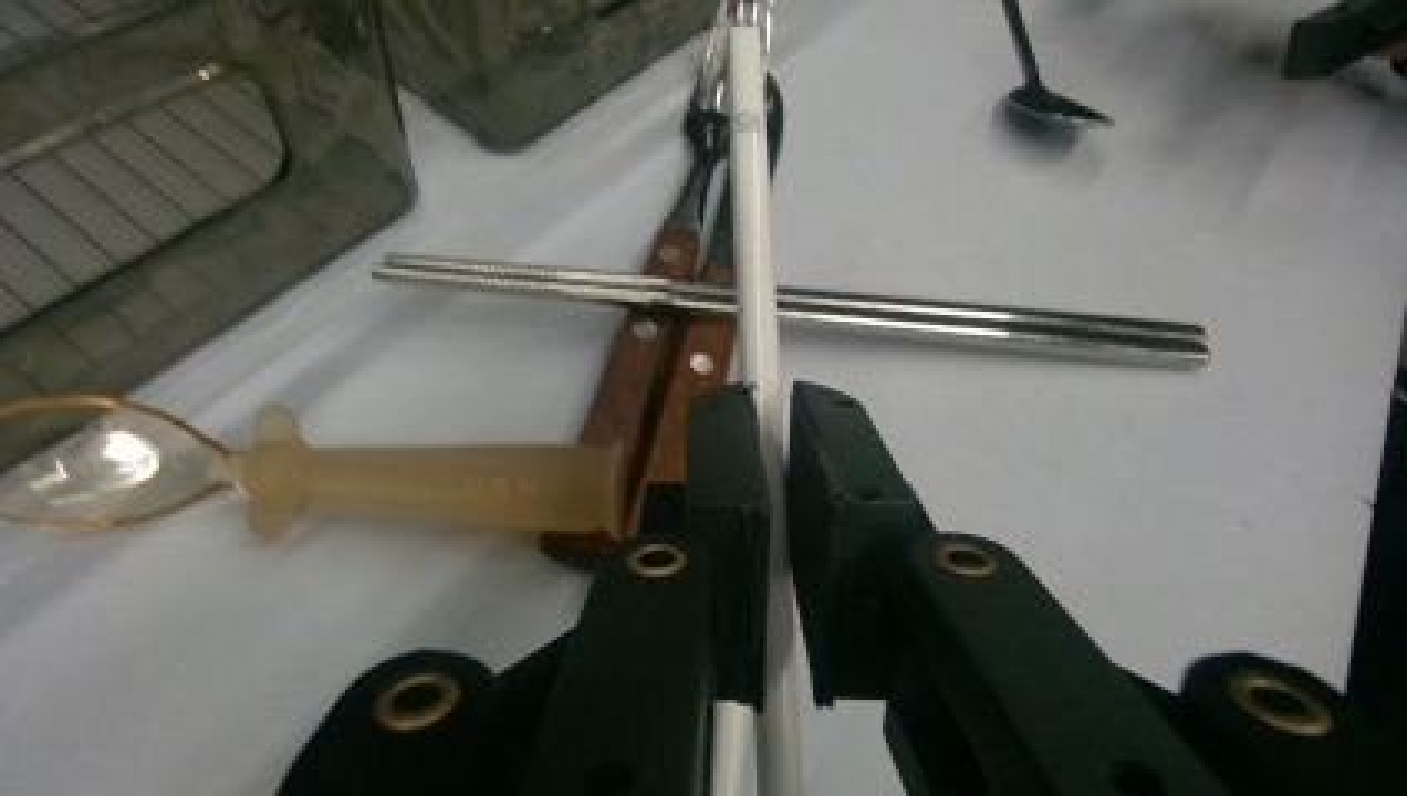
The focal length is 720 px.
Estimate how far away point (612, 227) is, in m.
0.218
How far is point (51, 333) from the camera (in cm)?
14.2
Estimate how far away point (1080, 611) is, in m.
0.178
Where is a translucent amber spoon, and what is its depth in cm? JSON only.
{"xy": [111, 462], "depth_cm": 15.6}
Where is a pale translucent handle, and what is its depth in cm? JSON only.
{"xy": [519, 489], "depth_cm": 14.5}
